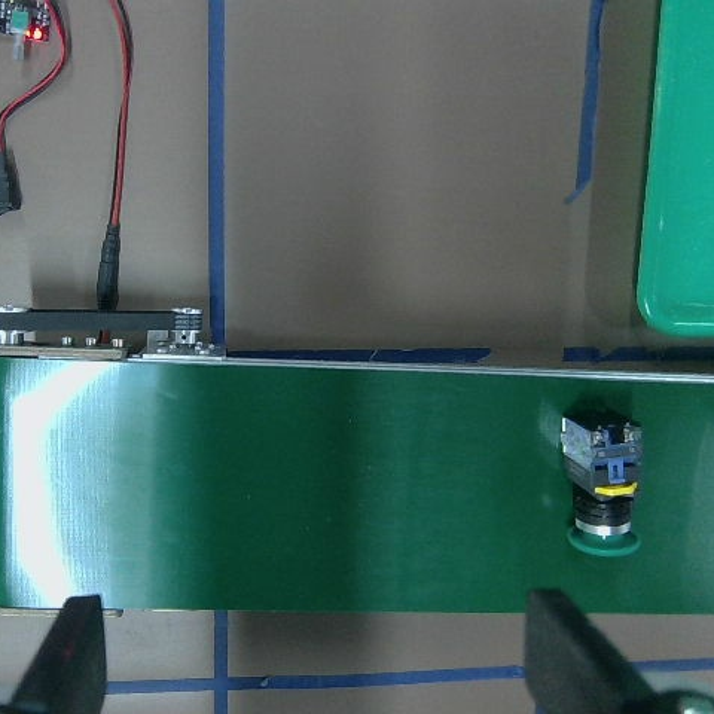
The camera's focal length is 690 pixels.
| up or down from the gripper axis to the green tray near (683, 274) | Up |
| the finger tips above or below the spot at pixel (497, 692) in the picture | Above |
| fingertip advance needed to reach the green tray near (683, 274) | 13 inches |
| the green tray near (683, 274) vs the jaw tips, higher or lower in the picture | Higher |
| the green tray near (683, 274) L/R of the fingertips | Right |
